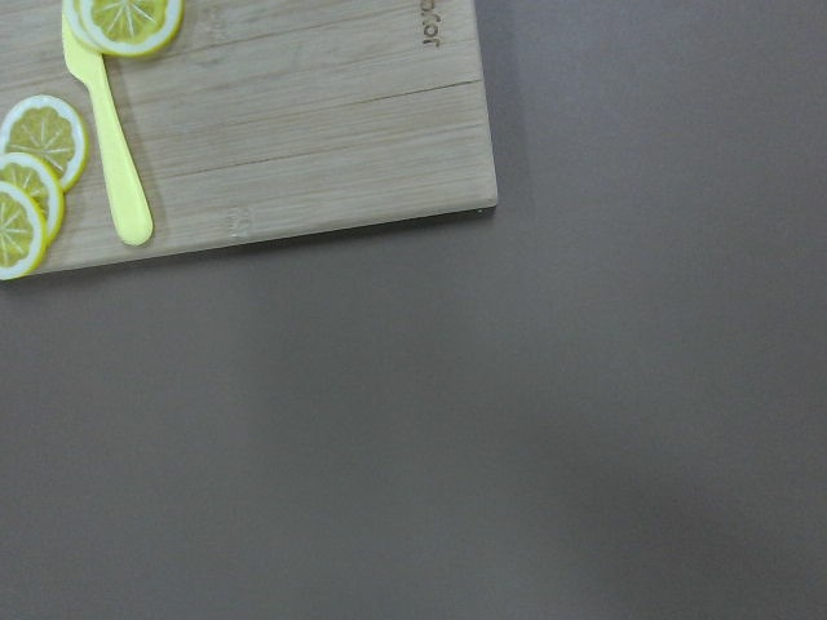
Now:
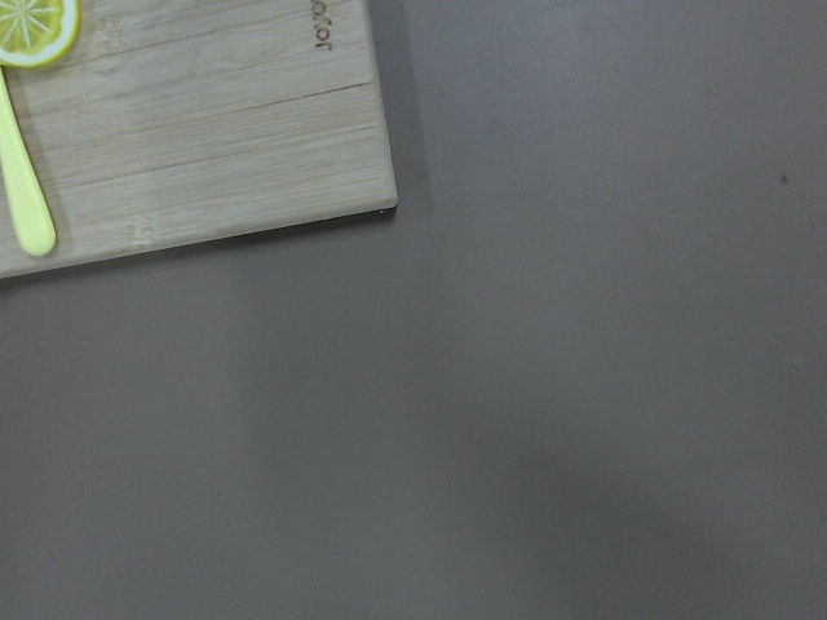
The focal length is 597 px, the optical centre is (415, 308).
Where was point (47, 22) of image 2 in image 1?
[151, 12]
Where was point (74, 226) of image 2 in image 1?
[171, 217]
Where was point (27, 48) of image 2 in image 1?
[131, 37]
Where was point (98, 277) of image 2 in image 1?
[191, 267]
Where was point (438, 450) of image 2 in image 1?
[529, 450]
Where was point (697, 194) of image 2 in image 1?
[805, 201]
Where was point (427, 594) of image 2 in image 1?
[512, 592]
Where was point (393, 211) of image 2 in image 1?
[493, 210]
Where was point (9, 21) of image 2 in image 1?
[114, 10]
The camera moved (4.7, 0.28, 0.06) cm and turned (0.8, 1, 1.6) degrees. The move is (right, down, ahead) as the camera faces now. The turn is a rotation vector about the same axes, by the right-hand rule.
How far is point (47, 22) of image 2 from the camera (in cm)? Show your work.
In image 1: (151, 12)
Lens distortion: small
Corrected for the turn = (151, 12) rotated by (-0.8, -1, -1.6) degrees = (132, 28)
Parallax in x = 132 - 47 = 85 px
Pixels from centre = 132 - 415 = -283 px
Depth = (focal length · move right - pixels from centre · move ahead) / parallax = (597 · 4.7 - (-283) · 0.06) / 85 = (2805.9 - (-16.98)) / 85 = 2822.88 / 85 = 33.2 cm
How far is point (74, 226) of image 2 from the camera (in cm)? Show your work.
In image 1: (171, 217)
Lens distortion: small
Corrected for the turn = (171, 217) rotated by (-0.8, -1, -1.6) degrees = (157, 232)
Parallax in x = 157 - 74 = 83 px
Pixels from centre = 157 - 415 = -258 px
Depth = (focal length · move right - pixels from centre · move ahead) / parallax = (597 · 4.7 - (-258) · 0.06) / 83 = (2805.9 - (-15.48)) / 83 = 2821.38 / 83 = 34.0 cm
